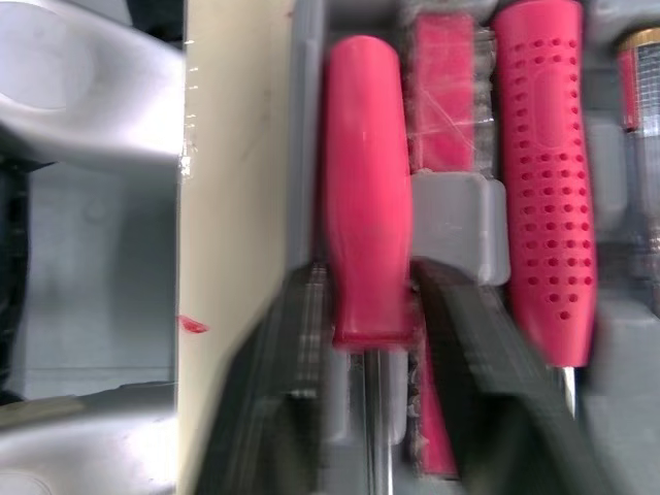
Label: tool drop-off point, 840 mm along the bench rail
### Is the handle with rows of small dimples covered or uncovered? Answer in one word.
Uncovered

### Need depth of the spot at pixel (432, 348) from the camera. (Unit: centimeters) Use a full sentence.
Along the camera's viewing axis, the spot at pixel (432, 348) is 7.6 centimetres out.

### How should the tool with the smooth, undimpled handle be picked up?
Grip it firmly around the middle of its handle and lift it straight out.

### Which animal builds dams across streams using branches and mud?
A beaver

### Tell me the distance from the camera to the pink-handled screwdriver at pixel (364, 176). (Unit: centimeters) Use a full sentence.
Measured from the camera, the pink-handled screwdriver at pixel (364, 176) is 9.4 centimetres away.

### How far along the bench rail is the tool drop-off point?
840 mm

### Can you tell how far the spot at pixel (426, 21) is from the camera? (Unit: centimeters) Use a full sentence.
Along the camera's viewing axis, the spot at pixel (426, 21) is 10.2 centimetres out.

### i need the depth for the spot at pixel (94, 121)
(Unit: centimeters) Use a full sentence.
The estimated depth of the spot at pixel (94, 121) from the camera is 21.7 centimetres.

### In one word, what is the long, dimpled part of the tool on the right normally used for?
Gripping

